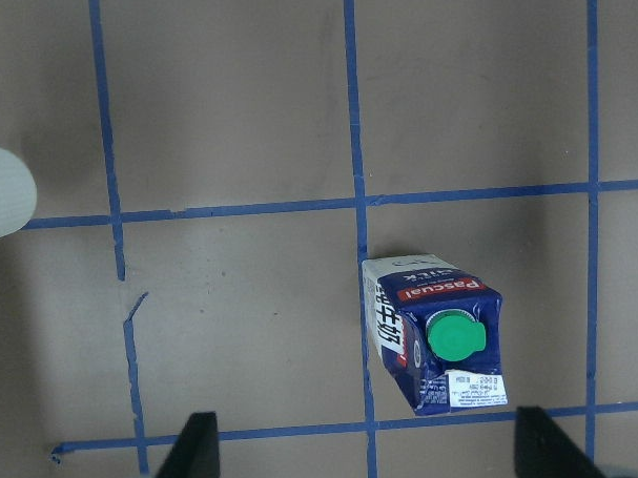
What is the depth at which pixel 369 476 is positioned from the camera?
530mm

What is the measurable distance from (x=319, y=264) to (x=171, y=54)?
25.2cm

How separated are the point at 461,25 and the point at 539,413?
430 mm

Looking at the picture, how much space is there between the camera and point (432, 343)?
310mm

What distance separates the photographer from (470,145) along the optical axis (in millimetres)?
486

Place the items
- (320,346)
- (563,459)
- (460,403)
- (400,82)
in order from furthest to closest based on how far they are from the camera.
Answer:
(320,346), (400,82), (460,403), (563,459)

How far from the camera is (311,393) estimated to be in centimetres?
51.8

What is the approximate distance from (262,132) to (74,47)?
7.79 inches

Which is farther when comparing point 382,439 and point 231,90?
point 382,439

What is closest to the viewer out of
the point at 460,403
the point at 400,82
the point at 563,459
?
the point at 563,459

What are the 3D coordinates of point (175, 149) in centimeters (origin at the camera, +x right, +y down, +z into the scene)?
(-14.3, -8.9, 48.7)

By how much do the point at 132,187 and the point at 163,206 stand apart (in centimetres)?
3.5

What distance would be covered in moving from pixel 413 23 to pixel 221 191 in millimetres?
251

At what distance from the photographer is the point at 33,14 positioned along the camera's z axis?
472mm

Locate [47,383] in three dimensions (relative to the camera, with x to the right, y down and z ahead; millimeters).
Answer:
(-286, 153, 517)

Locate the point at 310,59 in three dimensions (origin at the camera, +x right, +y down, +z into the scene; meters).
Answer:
(-0.008, -0.176, 0.476)

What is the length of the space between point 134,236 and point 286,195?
16.0 centimetres

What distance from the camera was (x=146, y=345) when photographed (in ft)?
1.68

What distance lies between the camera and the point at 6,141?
0.49m

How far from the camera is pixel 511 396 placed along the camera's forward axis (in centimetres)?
51.9

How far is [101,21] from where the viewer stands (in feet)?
1.55

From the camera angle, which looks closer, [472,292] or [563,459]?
[563,459]

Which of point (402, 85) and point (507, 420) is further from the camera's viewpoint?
point (507, 420)
